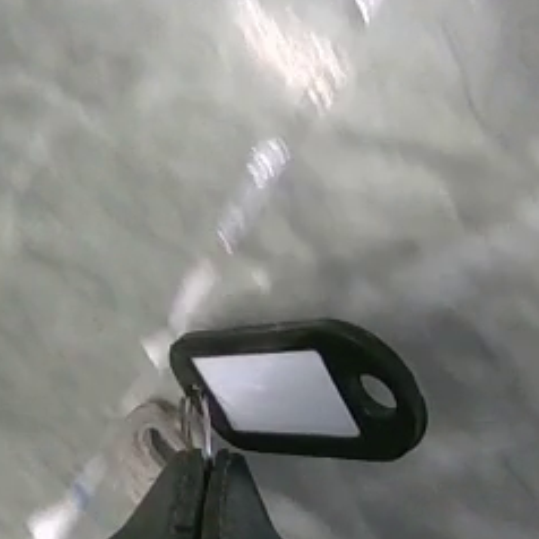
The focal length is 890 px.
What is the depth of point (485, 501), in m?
0.144
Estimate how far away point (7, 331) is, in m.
0.161
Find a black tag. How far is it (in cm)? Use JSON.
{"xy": [295, 388], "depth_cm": 14.1}
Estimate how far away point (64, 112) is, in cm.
13.6
